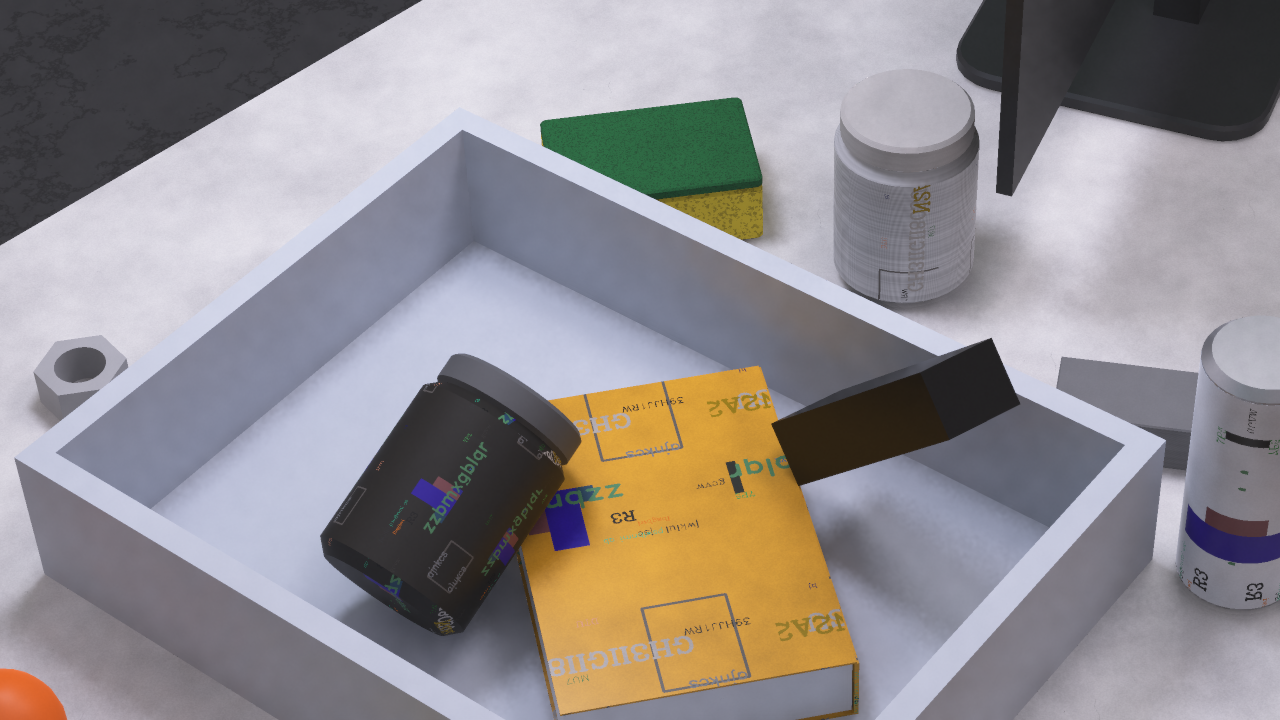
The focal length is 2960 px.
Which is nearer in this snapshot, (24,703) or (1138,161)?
(24,703)

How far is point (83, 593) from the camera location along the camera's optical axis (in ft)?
4.37

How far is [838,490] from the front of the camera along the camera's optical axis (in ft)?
4.46

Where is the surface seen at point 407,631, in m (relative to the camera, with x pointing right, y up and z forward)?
(-0.103, -0.120, 1.307)

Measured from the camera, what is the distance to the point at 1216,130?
60.25 inches

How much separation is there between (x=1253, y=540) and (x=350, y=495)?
0.39 metres

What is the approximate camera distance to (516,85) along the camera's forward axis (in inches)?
62.77

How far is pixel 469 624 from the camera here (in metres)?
1.31

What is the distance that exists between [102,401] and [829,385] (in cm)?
33.3

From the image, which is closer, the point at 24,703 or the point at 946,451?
the point at 24,703

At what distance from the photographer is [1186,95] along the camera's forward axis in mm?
1549

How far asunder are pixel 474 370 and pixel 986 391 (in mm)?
220

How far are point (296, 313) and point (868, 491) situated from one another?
0.926ft

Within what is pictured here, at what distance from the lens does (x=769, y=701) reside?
124.9 centimetres

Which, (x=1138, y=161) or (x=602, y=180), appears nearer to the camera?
(x=602, y=180)

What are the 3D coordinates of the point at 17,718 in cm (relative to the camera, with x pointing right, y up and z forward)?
(-25.5, -14.7, 121.6)

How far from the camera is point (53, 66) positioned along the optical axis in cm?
290.2
